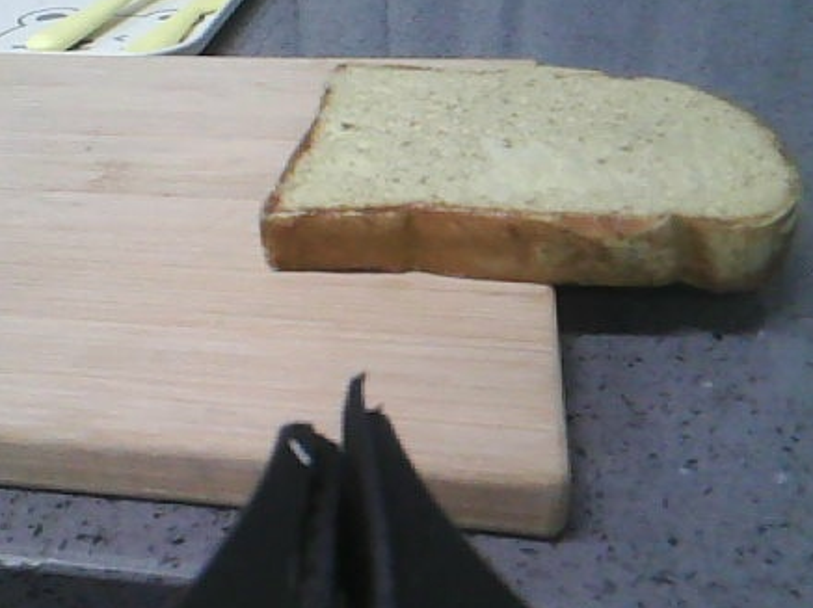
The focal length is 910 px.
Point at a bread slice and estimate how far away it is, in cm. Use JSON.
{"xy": [518, 171], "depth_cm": 25.6}
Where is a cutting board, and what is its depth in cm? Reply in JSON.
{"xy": [0, 277], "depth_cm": 25.4}
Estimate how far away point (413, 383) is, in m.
0.21
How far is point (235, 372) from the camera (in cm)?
21.4
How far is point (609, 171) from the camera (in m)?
0.25
